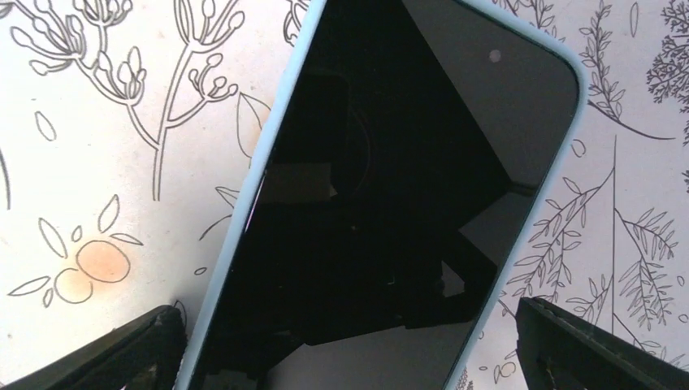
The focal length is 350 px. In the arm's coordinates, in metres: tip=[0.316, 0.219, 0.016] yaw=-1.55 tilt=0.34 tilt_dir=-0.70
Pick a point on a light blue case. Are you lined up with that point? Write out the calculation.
Light blue case: at (236, 231)
Where the gripper would land: (351, 318)
Gap right in the picture ≈ -0.029 m
Gap up in the picture ≈ 0.027 m
Picture right, in the arm's axes = (cos(yaw), sin(yaw)) = (cos(-1.55), sin(-1.55)) = (0.021, -1.000)
Picture up, in the arm's axes = (-sin(yaw), cos(yaw)) = (1.000, 0.021)
Move = gap right · picture right + gap up · picture up = -0.029 · (0.021, -1.000) + 0.027 · (1.000, 0.021) = (0.026, 0.030) m
Target = tip + move = (0.316, 0.219) + (0.026, 0.030) = (0.342, 0.249) m
Distance to move = √(0.026² + 0.030²) = 0.040 m
Lined up (within 0.02 m)? 0.040 ≥ 0.02, so no
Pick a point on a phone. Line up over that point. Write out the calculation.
Phone: at (426, 109)
Where the gripper would land: (351, 318)
Gap right in the picture ≈ 0.019 m
Gap up in the picture ≈ 0.057 m
Picture right, in the arm's axes = (cos(yaw), sin(yaw)) = (cos(-1.55), sin(-1.55)) = (0.021, -1.000)
Picture up, in the arm's axes = (-sin(yaw), cos(yaw)) = (1.000, 0.021)
Move = gap right · picture right + gap up · picture up = 0.019 · (0.021, -1.000) + 0.057 · (1.000, 0.021) = (0.057, -0.018) m
Target = tip + move = (0.316, 0.219) + (0.057, -0.018) = (0.373, 0.201) m
Distance to move = √(0.057² + (-0.018)²) = 0.060 m
Lined up before moving (within 0.02 m)? 0.060 ≥ 0.02, so no
